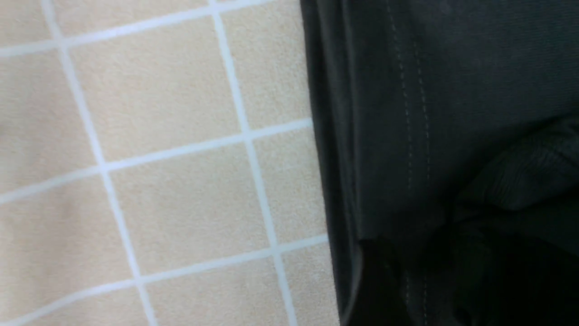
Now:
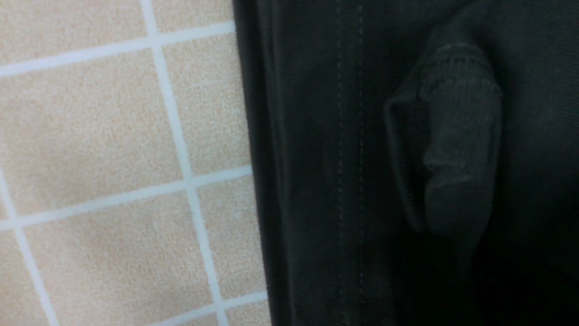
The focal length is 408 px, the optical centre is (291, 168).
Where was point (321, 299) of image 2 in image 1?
out of view
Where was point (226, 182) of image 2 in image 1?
[305, 247]
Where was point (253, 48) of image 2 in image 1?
[328, 141]
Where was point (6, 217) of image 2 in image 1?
[132, 276]
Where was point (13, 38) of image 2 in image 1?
[142, 139]
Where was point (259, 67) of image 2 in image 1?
[333, 155]
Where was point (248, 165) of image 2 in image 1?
[324, 234]
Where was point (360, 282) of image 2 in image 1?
out of view
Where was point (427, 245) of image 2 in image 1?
on the gripper
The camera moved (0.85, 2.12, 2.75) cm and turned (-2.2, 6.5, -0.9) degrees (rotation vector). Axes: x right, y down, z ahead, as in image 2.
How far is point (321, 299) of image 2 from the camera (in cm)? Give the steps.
Match in image 1: out of view, so can't triangulate
Depth: about 13.6 cm
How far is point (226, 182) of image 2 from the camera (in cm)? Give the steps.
Match in image 1: (305, 247)
Lens distortion: small
With the camera's turn undone = (305, 247) rotated by (2.2, -6.5, 0.9) degrees = (258, 231)
Parallax in y = 231 - 182 = 49 px
Pixels from centre = 231 - 168 = 63 px
Depth = (focal length * move down - pixels from centre * move ahead) / parallax = (408 * 2.12 - 63 * 2.75) / 49 = (864.96 - 173.25) / 49 = 691.71 / 49 = 14.1 cm
